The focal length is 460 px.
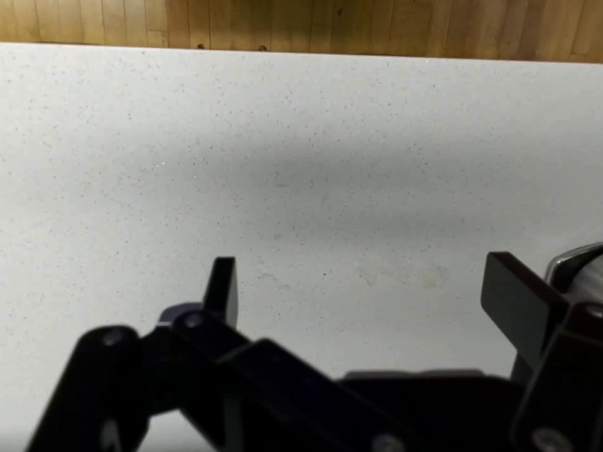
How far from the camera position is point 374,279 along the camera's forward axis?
66.1cm

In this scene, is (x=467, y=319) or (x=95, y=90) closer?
(x=95, y=90)

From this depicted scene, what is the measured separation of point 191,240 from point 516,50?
4.573 ft

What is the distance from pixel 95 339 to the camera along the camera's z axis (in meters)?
0.103

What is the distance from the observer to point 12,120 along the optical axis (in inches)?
19.91

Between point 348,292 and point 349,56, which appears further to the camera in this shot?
point 348,292

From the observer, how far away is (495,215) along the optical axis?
25.58 inches

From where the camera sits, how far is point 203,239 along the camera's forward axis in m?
0.598

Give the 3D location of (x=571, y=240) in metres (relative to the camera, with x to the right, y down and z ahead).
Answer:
(0.388, 0.020, 0.686)

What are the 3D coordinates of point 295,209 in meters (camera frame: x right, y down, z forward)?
(-0.008, -0.022, 0.602)

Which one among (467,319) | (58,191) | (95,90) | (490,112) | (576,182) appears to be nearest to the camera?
(95,90)

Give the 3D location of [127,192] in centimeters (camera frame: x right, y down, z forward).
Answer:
(-21.7, -4.2, 55.8)

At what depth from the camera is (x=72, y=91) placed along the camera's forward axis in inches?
19.86

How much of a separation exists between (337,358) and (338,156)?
317 millimetres

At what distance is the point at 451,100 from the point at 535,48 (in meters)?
1.200

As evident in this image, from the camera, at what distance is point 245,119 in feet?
1.795

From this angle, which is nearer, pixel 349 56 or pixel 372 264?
pixel 349 56

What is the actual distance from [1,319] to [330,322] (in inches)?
17.87

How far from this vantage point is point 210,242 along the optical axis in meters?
0.601

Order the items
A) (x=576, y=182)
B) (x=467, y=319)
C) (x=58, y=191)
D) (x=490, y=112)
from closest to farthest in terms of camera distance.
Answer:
(x=58, y=191) < (x=490, y=112) < (x=576, y=182) < (x=467, y=319)

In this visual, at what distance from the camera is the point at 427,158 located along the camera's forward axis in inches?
23.67

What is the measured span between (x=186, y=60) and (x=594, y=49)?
61.92 inches

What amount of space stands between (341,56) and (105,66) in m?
0.269
